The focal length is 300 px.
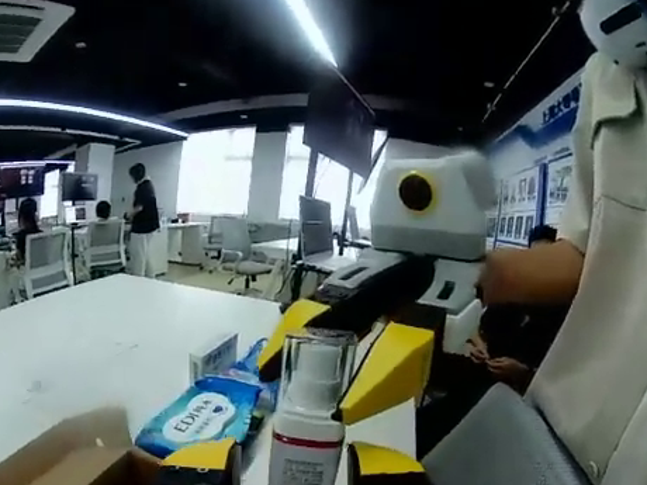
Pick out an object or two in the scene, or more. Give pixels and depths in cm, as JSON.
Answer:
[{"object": "white table", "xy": [42, 361], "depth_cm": 35.2}, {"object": "blue wipes pack", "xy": [200, 415], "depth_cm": 29.6}, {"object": "small white carton", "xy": [211, 356], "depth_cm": 42.9}]

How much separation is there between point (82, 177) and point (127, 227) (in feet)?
2.92

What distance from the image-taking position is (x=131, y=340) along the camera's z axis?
0.52 metres

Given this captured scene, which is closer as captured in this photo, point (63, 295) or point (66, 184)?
point (63, 295)

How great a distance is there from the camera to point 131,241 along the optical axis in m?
3.04

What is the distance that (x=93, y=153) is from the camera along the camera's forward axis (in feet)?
14.18

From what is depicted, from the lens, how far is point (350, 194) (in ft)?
6.62

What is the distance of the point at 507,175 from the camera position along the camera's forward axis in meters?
2.76

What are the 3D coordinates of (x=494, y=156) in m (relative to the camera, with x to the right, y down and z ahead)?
(2.107, -1.171, 3.163)

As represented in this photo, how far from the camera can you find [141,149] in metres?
5.18

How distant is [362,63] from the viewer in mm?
2787

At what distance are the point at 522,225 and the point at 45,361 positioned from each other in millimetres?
3109

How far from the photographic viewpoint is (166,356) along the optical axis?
49.1cm

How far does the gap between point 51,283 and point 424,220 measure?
2.75 metres

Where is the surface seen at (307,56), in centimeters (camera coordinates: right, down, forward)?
(-11.9, -209.7, 283.9)

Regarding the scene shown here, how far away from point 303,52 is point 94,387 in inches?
132.40

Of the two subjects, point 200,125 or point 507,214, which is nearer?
point 507,214

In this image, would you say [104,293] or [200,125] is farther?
[200,125]
